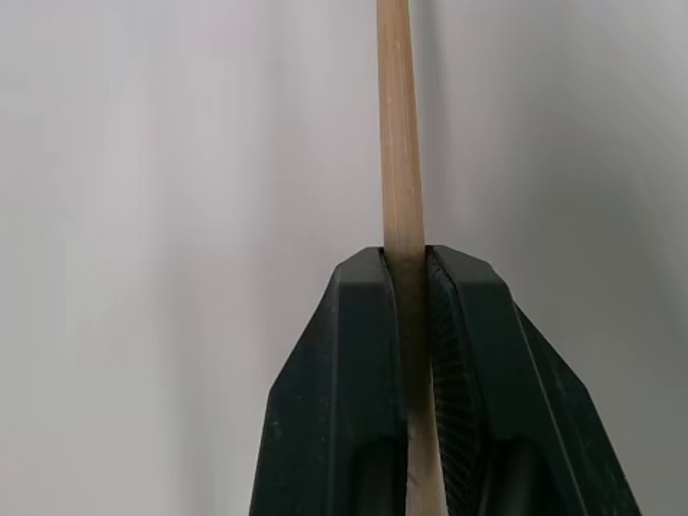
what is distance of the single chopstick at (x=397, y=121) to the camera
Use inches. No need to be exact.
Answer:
4in
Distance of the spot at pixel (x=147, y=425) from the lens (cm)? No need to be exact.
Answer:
13cm
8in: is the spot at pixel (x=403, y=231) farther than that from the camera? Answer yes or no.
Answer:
no
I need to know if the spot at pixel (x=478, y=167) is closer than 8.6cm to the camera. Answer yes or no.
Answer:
no
